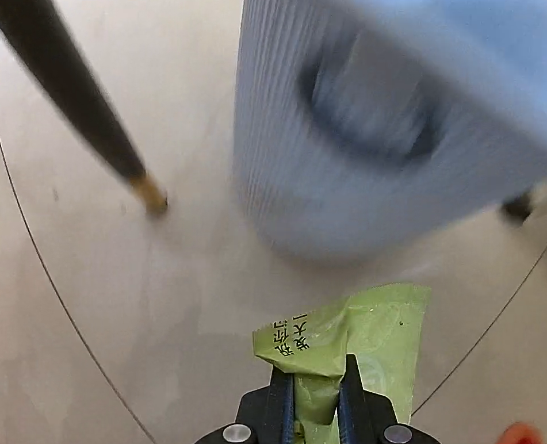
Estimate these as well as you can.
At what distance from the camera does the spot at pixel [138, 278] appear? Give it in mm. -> 293 millimeters or so.
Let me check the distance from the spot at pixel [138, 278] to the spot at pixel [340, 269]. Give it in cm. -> roughly 17.7 centimeters
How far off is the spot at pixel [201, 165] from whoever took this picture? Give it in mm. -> Close to 339 millimeters.
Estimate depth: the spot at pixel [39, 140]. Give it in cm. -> Its depth is about 32.5 centimeters.
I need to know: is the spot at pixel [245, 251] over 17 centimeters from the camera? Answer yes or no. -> Yes
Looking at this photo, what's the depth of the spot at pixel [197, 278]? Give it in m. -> 0.302 meters.
